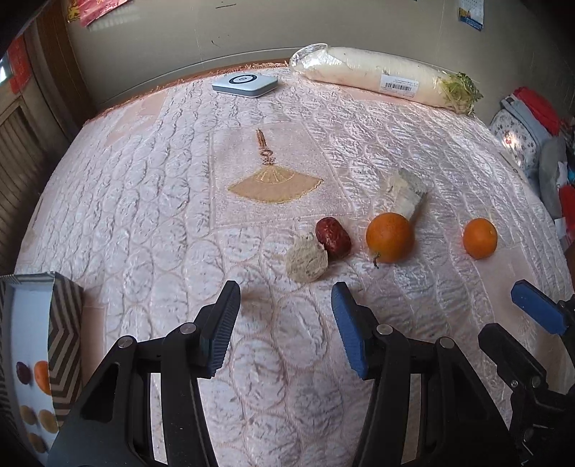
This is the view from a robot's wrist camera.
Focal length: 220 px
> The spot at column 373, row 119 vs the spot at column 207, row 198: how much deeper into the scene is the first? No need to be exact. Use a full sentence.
Depth-wise, the spot at column 373, row 119 exceeds the spot at column 207, row 198 by 57 millimetres.
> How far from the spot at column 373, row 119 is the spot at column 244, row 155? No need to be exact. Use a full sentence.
The 3D distance between the spot at column 244, row 155 and the spot at column 373, row 119 comes to 164 millimetres.
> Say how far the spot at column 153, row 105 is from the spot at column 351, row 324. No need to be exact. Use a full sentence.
The actual distance between the spot at column 153, row 105 and the spot at column 351, row 324 is close to 408 millimetres.
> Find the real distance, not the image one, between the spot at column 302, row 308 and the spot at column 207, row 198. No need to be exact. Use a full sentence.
Going straight from the spot at column 302, row 308 to the spot at column 207, row 198 covers 113 millimetres.
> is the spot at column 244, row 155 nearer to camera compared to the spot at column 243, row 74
Yes.
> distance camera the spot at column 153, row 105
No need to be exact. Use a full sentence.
The distance between the lens and the spot at column 153, row 105 is 281 millimetres.
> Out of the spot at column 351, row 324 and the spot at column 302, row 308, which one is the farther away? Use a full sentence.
Of the spot at column 351, row 324 and the spot at column 302, row 308, the one farther from the camera is the spot at column 302, row 308.
